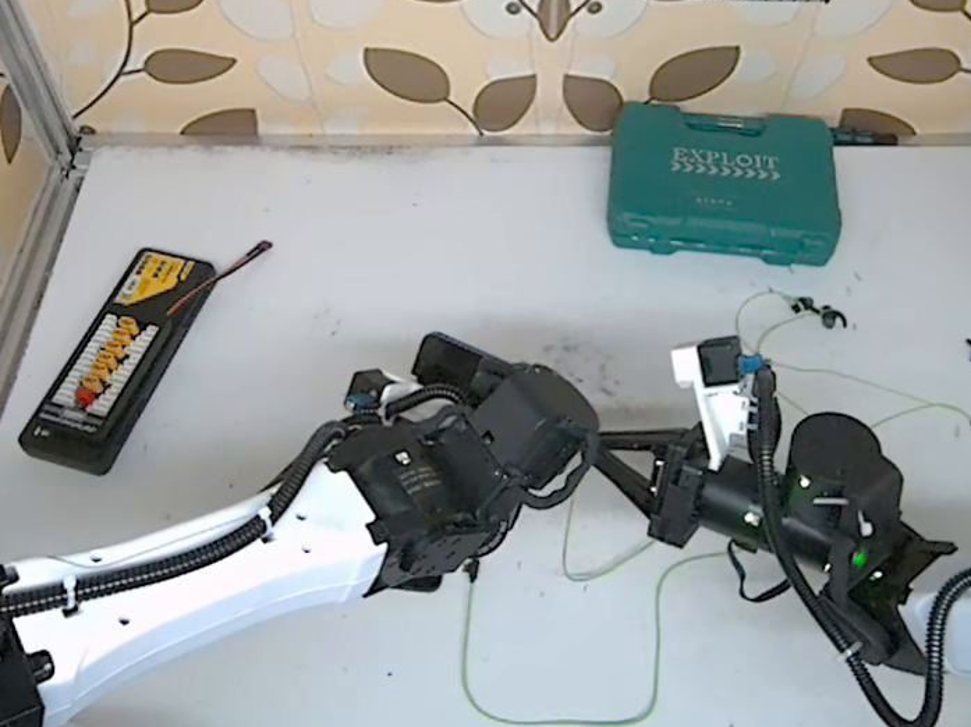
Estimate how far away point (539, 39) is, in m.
1.163
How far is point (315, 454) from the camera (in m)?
0.548
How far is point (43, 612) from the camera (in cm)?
44.3
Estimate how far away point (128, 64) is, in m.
1.191
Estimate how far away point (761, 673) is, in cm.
84.5
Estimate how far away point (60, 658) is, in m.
0.432
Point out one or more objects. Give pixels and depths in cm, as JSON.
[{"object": "black yellow battery pack", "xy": [92, 410], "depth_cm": 95.9}, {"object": "green plastic tool case", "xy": [769, 190], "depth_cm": 112.7}]
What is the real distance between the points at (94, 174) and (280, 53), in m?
0.270
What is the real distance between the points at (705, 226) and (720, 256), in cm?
3.9
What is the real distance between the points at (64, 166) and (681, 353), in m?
0.844
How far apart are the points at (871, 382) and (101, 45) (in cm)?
91.0
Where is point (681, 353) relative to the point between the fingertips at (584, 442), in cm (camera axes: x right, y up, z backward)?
6.6, 7.6, 5.7
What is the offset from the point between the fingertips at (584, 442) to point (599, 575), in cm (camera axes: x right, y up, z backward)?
2.2, -13.5, -9.2
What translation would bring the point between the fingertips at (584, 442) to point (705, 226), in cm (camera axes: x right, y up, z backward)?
15.7, 17.5, -28.8
